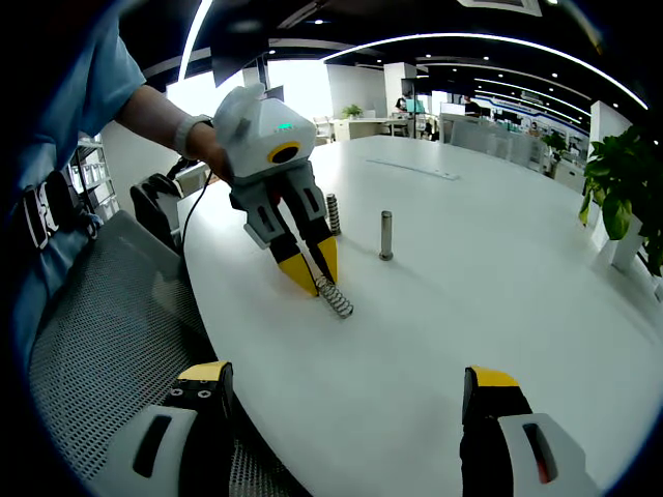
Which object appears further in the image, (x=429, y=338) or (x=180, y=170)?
(x=180, y=170)

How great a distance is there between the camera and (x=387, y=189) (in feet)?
1.400

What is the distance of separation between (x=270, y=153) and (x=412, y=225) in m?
0.232

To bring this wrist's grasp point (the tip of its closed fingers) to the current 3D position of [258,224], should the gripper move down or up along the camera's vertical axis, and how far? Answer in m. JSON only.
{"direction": "up", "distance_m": 0.097}

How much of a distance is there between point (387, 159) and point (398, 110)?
3.819 meters

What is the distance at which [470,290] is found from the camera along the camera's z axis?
20.3 cm

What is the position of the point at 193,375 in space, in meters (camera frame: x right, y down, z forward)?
(-0.099, 0.075, 0.107)

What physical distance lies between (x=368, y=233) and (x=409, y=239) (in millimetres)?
59

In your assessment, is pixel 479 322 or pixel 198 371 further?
pixel 479 322

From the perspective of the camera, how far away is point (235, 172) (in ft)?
0.508

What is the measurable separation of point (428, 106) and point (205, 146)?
513.0 centimetres

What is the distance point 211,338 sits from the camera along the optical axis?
0.613ft

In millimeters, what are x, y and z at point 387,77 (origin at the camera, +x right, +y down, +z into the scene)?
(1038, -4146, 3523)

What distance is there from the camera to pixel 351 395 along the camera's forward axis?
0.141 meters

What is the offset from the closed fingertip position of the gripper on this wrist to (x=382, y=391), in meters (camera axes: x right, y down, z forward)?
(0.026, 0.033, 0.014)

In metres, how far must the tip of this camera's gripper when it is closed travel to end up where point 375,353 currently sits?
0.049

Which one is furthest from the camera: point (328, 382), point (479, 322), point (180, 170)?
point (180, 170)

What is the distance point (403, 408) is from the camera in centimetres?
12.7

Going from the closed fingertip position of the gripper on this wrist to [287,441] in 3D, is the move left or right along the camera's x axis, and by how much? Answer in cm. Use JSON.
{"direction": "left", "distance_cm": 4.2}

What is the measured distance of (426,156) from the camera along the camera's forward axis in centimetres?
66.1

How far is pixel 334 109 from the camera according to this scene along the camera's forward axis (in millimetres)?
3645

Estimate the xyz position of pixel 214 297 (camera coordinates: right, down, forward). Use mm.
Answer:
(-153, 42, 232)

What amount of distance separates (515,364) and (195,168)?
257.5 cm

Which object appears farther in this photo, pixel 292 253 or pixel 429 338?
pixel 292 253

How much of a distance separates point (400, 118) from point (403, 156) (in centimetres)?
354.8

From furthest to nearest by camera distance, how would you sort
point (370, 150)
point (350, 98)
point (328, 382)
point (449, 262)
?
point (350, 98)
point (370, 150)
point (449, 262)
point (328, 382)

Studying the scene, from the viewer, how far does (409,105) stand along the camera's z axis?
2.815 metres
